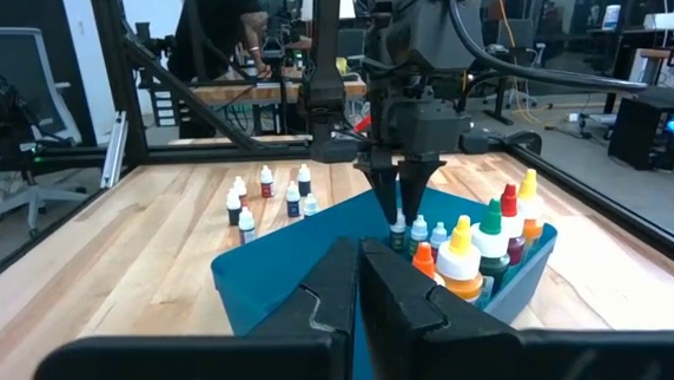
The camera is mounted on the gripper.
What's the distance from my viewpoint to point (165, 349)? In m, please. Its depth is about 0.033 m.
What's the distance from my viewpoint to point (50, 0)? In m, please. Its depth is about 2.814 m.
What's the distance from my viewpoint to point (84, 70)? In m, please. Its depth is about 3.050 m.
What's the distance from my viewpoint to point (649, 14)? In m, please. Its depth is about 3.546 m.
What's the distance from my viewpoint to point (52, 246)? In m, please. Its depth is about 0.464 m.
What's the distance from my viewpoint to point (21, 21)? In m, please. Its depth is about 2.776 m.
